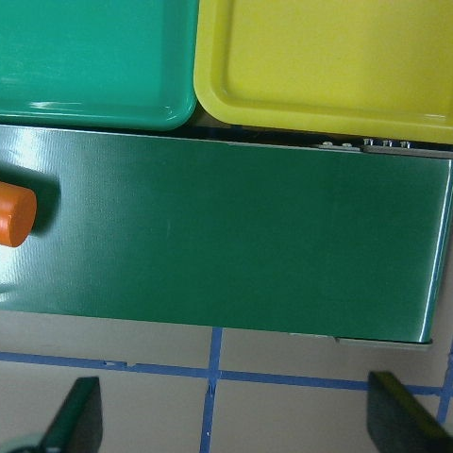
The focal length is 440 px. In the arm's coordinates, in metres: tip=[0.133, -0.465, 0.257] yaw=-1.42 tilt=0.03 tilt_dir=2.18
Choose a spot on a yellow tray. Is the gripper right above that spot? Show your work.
Yellow tray: at (406, 70)
Where the gripper would land: (221, 267)
Offset right in the image ≈ 0.167 m
Offset up in the image ≈ 0.161 m
Image right, in the arm's axes = (cos(yaw), sin(yaw)) = (cos(-1.42), sin(-1.42)) = (0.150, -0.989)
Image up, in the arm's axes = (-sin(yaw), cos(yaw)) = (0.989, 0.150)
Move = offset right · image right + offset up · image up = 0.167 · (0.150, -0.989) + 0.161 · (0.989, 0.150) = (0.184, -0.141) m
Goal = tip + move = (0.133, -0.465) + (0.184, -0.141) = (0.317, -0.606) m
Length of the move = √(0.184² + (-0.141)²) = 0.232 m
Lined up (within 0.02 m)? 0.232 ≥ 0.02, so no
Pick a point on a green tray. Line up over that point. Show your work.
Green tray: at (49, 61)
Where the gripper would land: (221, 267)
Offset right in the image ≈ -0.148 m
Offset up in the image ≈ 0.178 m
Image right, in the arm's axes = (cos(yaw), sin(yaw)) = (cos(-1.42), sin(-1.42)) = (0.150, -0.989)
Image up, in the arm's axes = (-sin(yaw), cos(yaw)) = (0.989, 0.150)
Move = offset right · image right + offset up · image up = -0.148 · (0.150, -0.989) + 0.178 · (0.989, 0.150) = (0.154, 0.173) m
Goal = tip + move = (0.133, -0.465) + (0.154, 0.173) = (0.287, -0.292) m
Length of the move = √(0.154² + 0.173²) = 0.232 m
Lined up before moving (within 0.02 m)? 0.232 ≥ 0.02, so no
